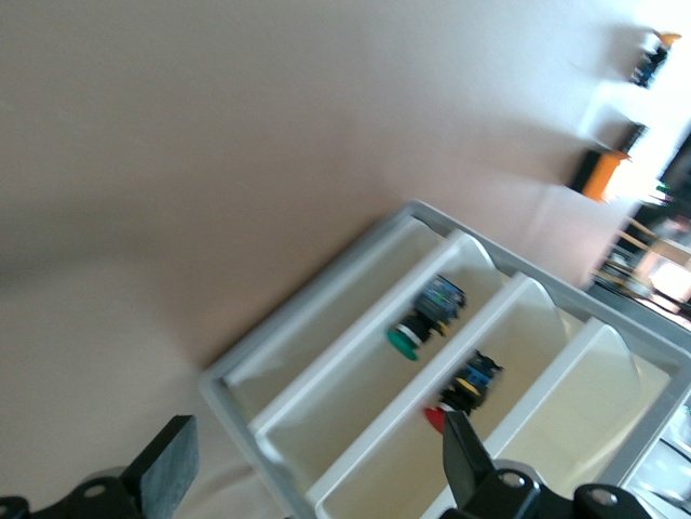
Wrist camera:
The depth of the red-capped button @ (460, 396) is 38.5 cm.
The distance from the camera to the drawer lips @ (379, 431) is 30.7 cm.
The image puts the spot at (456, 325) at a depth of 39.5 cm.
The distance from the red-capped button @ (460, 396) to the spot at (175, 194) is 29.6 cm.
